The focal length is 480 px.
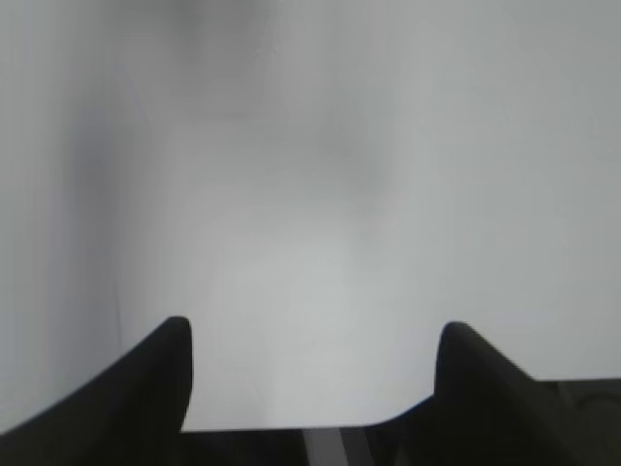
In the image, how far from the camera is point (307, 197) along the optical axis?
25.1 cm

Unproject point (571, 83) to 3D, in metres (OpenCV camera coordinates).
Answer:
(0.136, -0.070, 0.251)

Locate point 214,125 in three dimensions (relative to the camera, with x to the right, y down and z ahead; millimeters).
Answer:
(-49, -47, 244)

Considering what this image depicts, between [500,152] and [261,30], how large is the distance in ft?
0.455

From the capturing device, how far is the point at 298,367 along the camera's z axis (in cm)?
26.2

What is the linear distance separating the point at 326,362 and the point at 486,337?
0.293 feet

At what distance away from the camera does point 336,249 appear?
0.836ft

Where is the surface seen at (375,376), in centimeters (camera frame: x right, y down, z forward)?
(3.6, 8.8, 26.4)

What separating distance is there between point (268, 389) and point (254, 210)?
9.9cm

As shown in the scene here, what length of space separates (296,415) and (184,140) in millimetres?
160

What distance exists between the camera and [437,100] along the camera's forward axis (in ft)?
0.815

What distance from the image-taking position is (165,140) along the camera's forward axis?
9.60 inches

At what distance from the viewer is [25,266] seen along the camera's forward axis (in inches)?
9.76

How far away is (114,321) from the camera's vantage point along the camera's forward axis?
25.3cm

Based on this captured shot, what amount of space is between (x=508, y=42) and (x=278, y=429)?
0.789ft

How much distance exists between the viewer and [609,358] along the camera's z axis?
0.884 ft

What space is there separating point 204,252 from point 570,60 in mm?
215

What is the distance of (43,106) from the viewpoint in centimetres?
23.9
